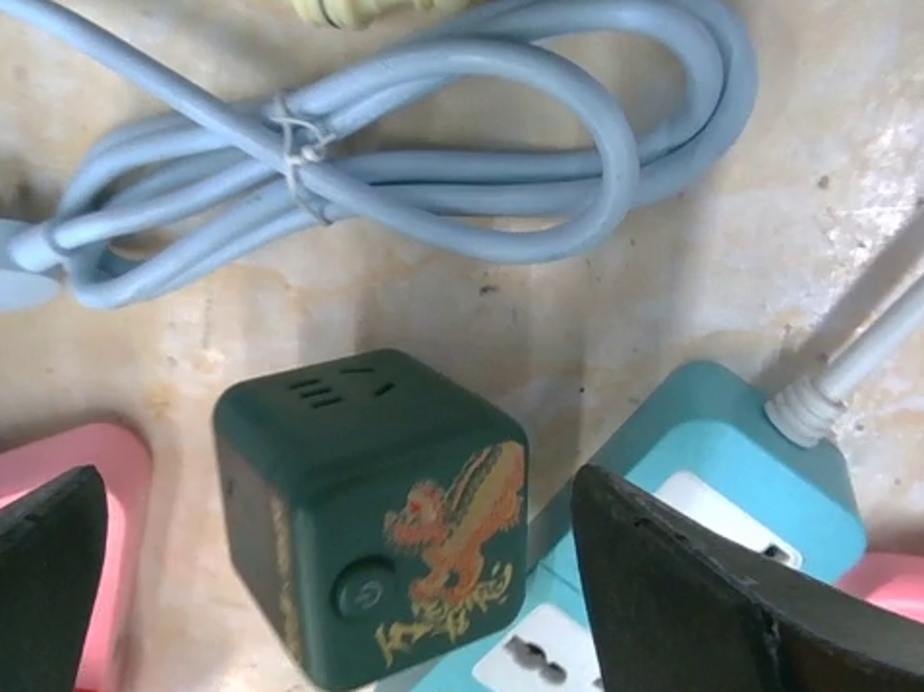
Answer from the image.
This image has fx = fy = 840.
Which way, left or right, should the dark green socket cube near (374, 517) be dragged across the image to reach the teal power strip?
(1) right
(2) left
1
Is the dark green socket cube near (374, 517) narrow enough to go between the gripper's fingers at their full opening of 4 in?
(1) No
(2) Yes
2
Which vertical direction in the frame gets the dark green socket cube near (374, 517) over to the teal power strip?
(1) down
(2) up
1
